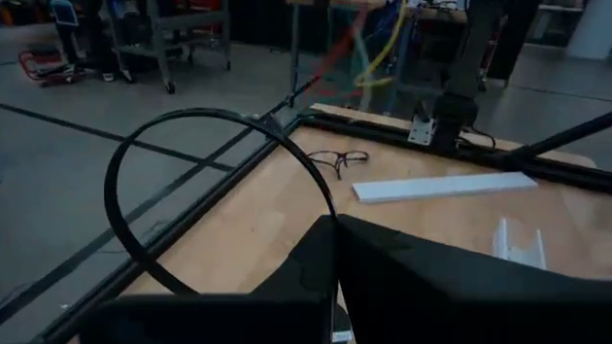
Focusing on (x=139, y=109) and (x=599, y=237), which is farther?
(x=139, y=109)

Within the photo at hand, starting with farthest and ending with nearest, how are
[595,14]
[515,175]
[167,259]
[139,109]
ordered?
[595,14] > [139,109] > [515,175] > [167,259]

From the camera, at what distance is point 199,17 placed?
3.573 metres

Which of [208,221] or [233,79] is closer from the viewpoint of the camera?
[208,221]

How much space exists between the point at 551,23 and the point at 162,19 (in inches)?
212.74

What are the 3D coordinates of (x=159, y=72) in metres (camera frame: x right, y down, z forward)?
(-1.792, -1.221, 3.851)

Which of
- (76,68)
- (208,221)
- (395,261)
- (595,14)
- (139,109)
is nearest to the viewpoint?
(395,261)

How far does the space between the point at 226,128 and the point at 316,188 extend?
7.297ft

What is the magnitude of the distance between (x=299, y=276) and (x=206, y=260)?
1.364 feet

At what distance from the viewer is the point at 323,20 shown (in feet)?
13.117

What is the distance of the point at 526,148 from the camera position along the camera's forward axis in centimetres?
68.7

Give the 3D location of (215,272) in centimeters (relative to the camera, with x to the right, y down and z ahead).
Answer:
(-12.3, 13.6, 42.5)

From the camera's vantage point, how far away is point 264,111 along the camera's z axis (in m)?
3.046

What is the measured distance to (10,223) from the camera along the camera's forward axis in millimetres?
1618

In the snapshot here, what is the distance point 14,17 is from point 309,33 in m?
3.816

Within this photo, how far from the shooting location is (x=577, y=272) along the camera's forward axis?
46.2cm

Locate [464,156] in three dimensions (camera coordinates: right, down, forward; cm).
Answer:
(37.2, -3.5, 73.0)

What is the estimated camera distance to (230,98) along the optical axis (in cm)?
326.9

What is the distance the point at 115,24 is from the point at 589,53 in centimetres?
624.7

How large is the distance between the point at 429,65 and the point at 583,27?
319.9cm

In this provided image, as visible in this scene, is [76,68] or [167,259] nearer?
[167,259]

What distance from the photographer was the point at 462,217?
1.830 feet

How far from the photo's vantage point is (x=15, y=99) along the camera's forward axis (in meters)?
2.938
